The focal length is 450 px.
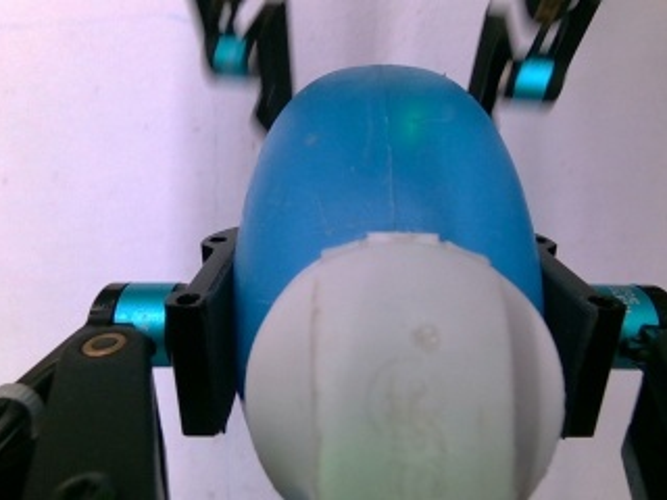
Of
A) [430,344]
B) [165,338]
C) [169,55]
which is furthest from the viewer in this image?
[169,55]

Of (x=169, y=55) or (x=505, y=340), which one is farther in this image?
(x=169, y=55)

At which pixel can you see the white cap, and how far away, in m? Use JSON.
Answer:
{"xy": [403, 365], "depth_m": 0.057}

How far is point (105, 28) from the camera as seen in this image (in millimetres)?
297

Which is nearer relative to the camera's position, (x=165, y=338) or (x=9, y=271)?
(x=165, y=338)

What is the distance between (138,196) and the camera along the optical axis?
300mm

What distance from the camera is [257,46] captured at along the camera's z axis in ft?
0.46

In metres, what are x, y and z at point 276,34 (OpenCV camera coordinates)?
(-0.018, -0.068, 0.142)

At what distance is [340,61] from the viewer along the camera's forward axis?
11.24 inches

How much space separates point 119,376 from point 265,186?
43mm

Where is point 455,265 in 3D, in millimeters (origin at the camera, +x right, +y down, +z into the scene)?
(18, 2, 66)

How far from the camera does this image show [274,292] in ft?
0.26

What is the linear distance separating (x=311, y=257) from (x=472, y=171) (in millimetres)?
35

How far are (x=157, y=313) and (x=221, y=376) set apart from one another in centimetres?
1.7

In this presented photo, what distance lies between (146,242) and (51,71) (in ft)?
0.43

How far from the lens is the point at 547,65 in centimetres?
13.3

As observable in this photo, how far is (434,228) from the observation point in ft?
0.26

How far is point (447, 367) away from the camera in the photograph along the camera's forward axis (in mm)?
56
